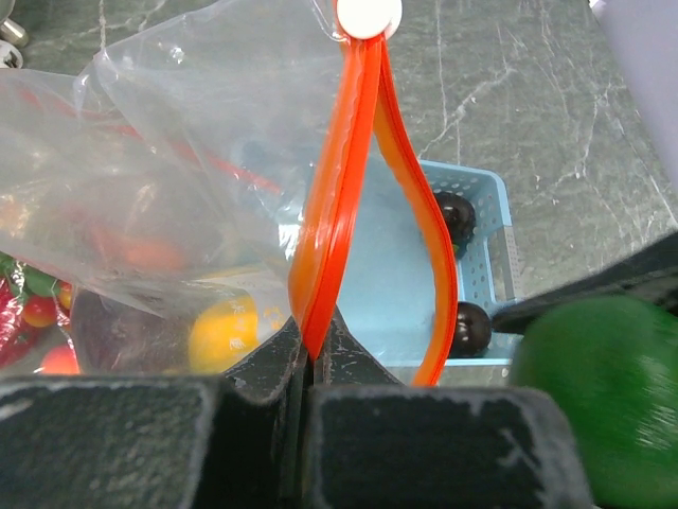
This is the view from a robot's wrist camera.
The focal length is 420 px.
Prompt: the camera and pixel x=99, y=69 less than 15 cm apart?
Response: no

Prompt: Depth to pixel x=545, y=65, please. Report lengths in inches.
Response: I'd estimate 26.6 in.

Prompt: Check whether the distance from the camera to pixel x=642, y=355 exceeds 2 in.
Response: yes

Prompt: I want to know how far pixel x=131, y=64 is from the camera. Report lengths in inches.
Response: Pixel x=131, y=64 sits about 15.0 in away.

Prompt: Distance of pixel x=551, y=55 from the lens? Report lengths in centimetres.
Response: Pixel x=551, y=55 sits about 68.8 cm away.

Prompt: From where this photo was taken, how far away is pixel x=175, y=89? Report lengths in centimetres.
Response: It's about 39.3 cm away.

